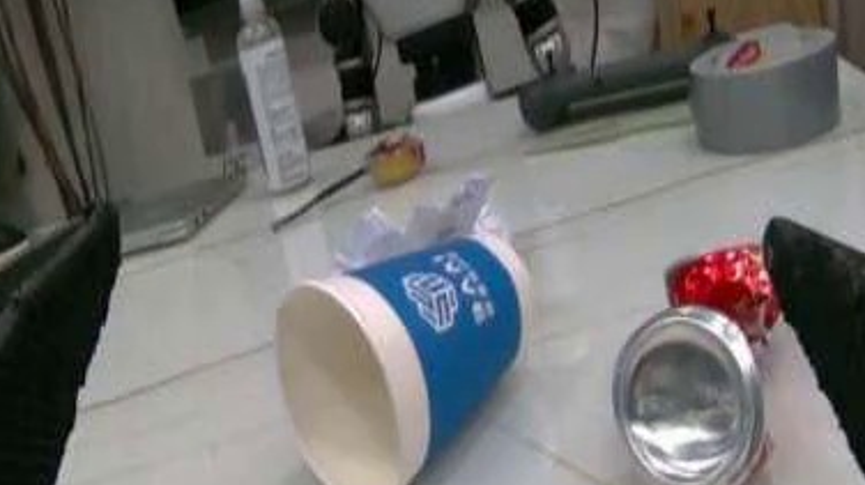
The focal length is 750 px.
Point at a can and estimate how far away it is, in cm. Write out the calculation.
Position in the image: (702, 385)
Edge pixels: (616, 413), (765, 400)
Apparent size = sqrt((765 - 616)^2 + (413 - 400)^2) = 150 px
Real size: about 5.3 cm
Depth = focal length * real size / apparent size = 750 * 5.3 / 150 = 26.5 cm
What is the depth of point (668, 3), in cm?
216.3
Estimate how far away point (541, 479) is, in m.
0.32
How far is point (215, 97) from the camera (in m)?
2.30
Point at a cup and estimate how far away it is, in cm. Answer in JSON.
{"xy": [403, 366], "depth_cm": 31.7}
